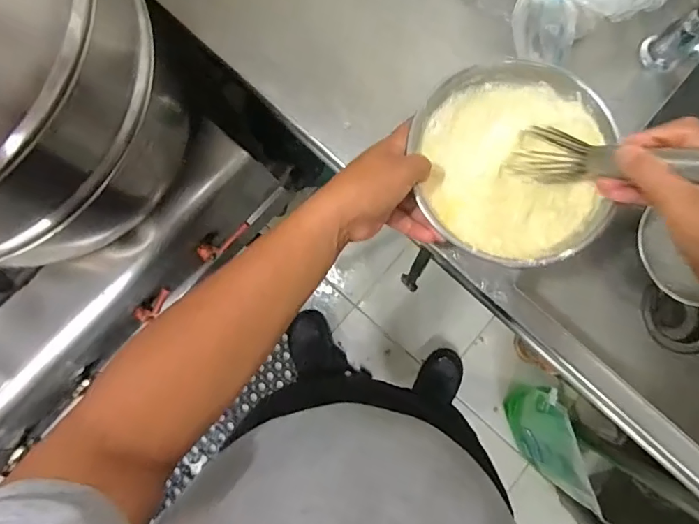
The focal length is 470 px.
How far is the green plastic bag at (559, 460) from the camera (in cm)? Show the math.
Endpoints: (554, 387), (600, 519)
Actual size ≈ 33.1 cm
Size in the image = √((600 - 554)² + (519 - 387)²) = 140 px
Distance from the camera = focal length · actual size / size in the image = 470 · 33.1 / 140 = 111.1 cm
